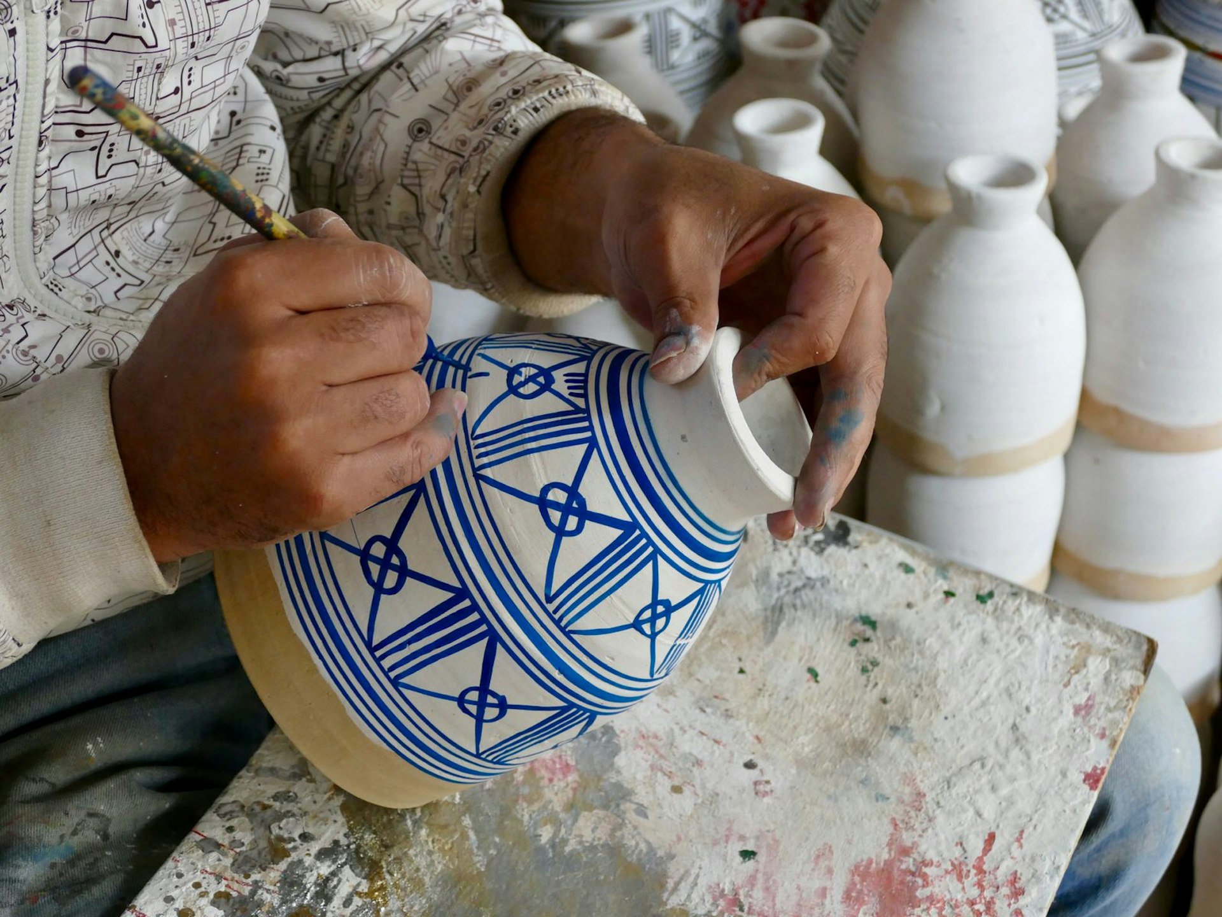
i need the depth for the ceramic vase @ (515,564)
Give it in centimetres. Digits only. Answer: 60.7
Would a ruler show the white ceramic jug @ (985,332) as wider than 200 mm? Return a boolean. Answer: false
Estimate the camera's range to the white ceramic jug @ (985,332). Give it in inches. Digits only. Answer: 34.2
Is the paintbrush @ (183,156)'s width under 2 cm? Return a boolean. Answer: true
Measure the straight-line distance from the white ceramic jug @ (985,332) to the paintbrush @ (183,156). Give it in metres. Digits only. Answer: 0.472
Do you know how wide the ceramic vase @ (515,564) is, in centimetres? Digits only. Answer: 14.4
